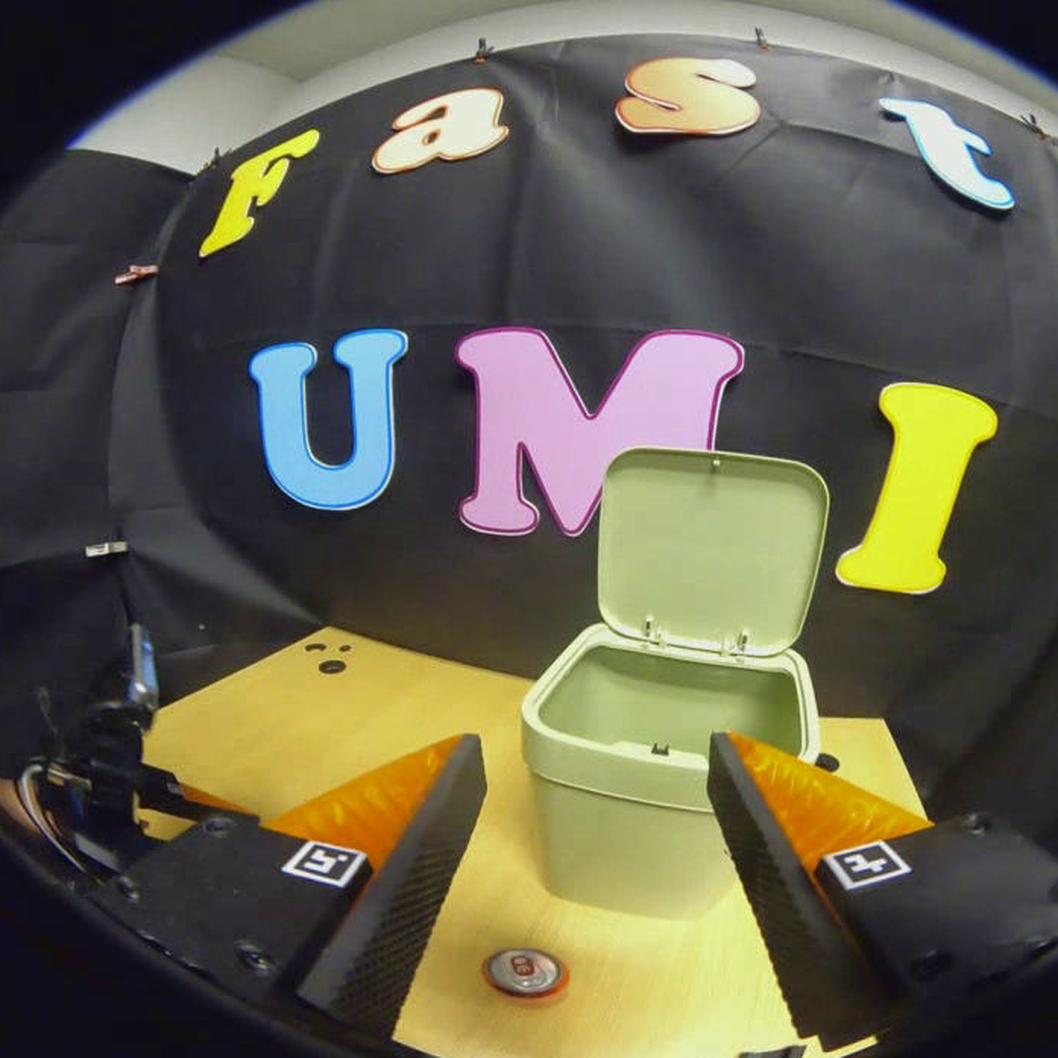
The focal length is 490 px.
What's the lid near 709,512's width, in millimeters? Maybe 187 mm.
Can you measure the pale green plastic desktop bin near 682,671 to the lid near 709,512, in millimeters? Approximately 166 mm.
